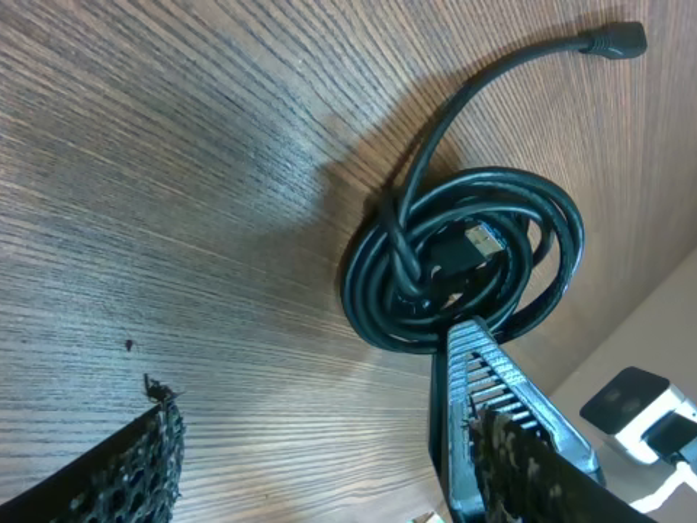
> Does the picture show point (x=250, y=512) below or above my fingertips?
Below
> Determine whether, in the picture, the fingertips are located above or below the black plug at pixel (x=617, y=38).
Below
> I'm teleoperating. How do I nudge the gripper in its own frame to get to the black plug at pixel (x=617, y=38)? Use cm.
Right by 12.9 cm, then up by 7.1 cm, then forward by 16.5 cm
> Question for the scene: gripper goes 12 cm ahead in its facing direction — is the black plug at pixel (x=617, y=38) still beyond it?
Yep
